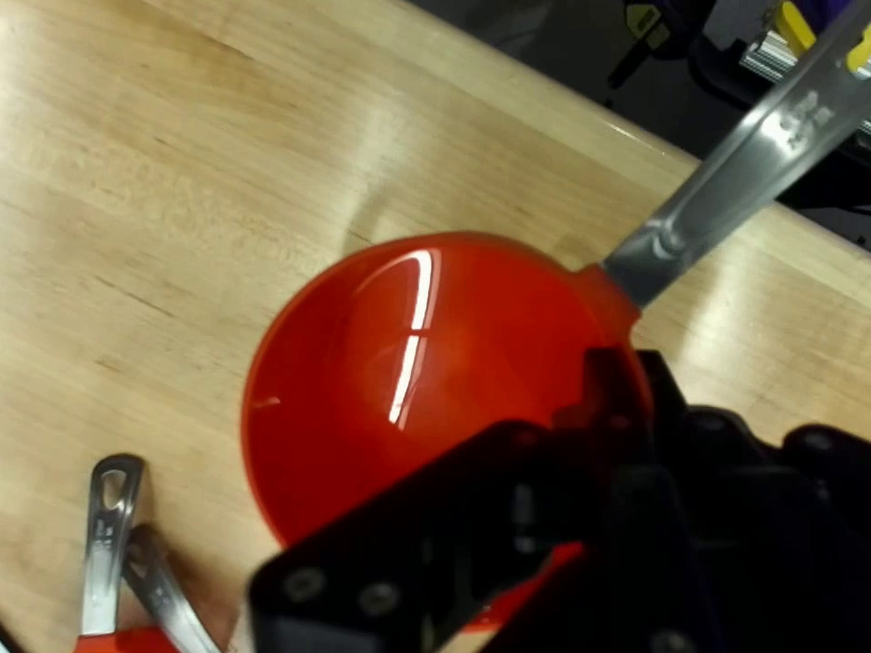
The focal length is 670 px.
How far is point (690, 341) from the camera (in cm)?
27.5
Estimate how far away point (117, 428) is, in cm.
27.5
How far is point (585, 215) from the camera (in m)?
0.266
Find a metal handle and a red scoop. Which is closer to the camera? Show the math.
Metal handle: at (772, 150), depth ≈ 14.4 cm
Red scoop: at (423, 363), depth ≈ 18.0 cm
Comparison: 14.4 < 18.0
Answer: metal handle
